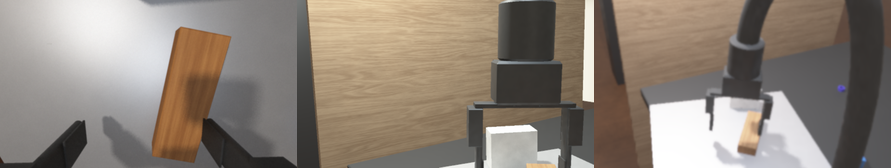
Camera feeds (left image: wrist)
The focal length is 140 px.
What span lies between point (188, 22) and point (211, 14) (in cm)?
2.5

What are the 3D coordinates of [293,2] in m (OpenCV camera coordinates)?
(0.144, -0.082, 0.144)

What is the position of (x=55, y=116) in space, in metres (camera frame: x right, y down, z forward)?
(-0.110, 0.039, 0.170)

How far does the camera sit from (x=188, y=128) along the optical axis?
0.144m

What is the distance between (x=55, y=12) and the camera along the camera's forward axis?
14.6 cm

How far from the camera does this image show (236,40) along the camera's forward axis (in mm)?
152

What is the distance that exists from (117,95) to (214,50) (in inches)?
4.32

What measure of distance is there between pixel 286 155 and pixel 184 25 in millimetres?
206

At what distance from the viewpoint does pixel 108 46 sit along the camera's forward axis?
6.04 inches

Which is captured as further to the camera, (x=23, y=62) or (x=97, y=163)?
(x=97, y=163)

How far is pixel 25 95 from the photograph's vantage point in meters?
0.165

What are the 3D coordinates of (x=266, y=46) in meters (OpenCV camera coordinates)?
(0.126, -0.040, 0.153)

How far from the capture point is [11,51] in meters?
0.154

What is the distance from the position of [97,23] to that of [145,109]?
107 millimetres

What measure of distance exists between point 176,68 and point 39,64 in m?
0.148

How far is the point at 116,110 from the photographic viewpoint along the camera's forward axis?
16.8 cm

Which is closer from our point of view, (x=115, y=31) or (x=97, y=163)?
(x=115, y=31)

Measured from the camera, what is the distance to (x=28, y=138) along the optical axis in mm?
176

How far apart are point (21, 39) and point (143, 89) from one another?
0.458ft

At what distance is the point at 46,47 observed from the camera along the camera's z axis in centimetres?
15.4
